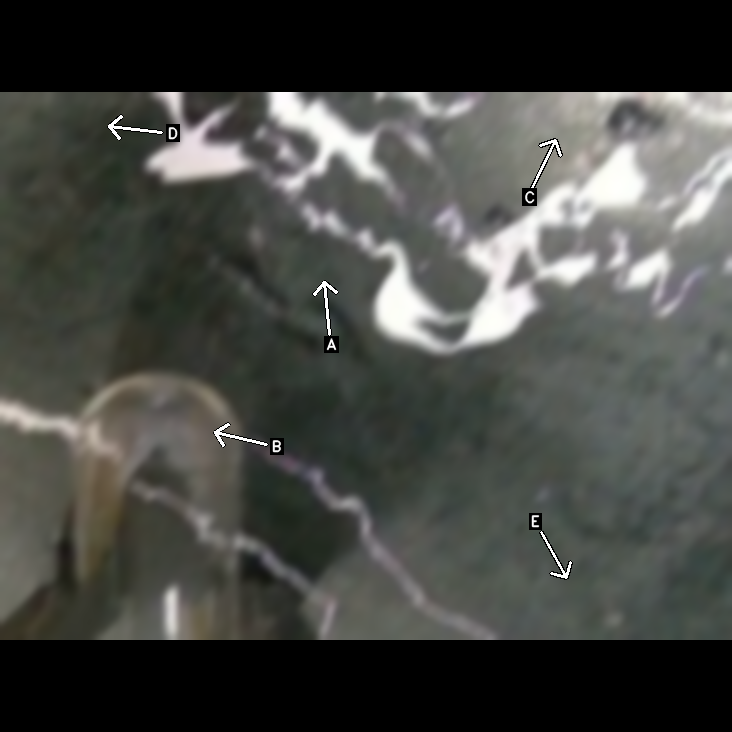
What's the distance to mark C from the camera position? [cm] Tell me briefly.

About 12.9cm from the camera.

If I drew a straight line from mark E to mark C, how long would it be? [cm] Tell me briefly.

Somewhere around 5.3cm.

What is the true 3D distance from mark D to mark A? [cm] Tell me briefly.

2.8cm

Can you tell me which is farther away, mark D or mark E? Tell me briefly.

Looks like mark E.

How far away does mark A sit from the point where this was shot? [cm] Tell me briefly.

Looks like 13.3cm.

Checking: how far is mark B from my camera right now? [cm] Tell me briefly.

Its depth is about 13.9cm.

